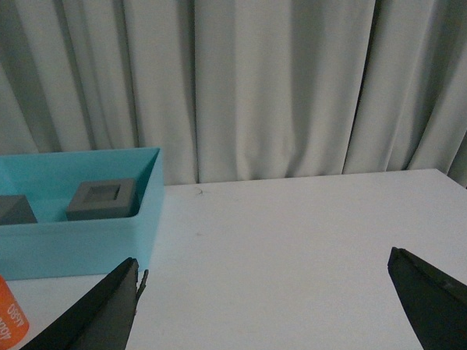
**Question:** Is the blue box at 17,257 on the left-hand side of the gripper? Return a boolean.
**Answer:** True

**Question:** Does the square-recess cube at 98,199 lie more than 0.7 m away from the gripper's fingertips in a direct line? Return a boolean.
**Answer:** False

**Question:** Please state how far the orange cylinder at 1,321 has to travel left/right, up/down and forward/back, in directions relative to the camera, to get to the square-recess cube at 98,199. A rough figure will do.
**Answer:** Right 0.05 m, up 0.13 m, forward 0.14 m

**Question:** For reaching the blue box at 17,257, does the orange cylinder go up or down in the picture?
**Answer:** Up

